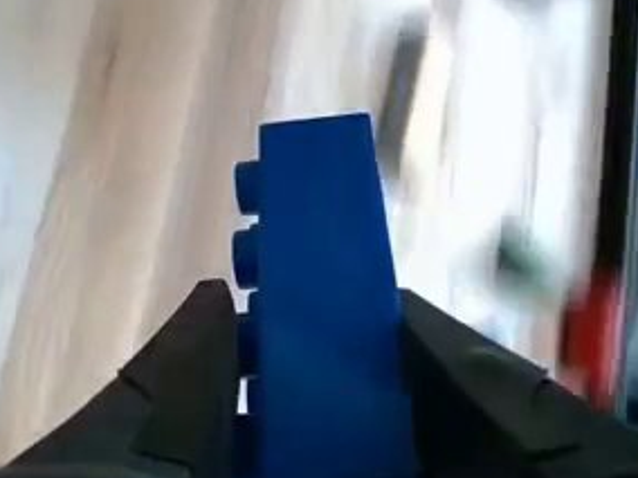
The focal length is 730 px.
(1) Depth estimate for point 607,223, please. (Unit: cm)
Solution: 52.7 centimetres
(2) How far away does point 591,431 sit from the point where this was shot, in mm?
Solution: 67 millimetres
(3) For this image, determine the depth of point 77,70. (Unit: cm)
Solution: 21.4 centimetres
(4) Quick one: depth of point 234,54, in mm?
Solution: 265 millimetres
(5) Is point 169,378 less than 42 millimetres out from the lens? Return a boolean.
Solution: false
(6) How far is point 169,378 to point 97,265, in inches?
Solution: 6.1 inches
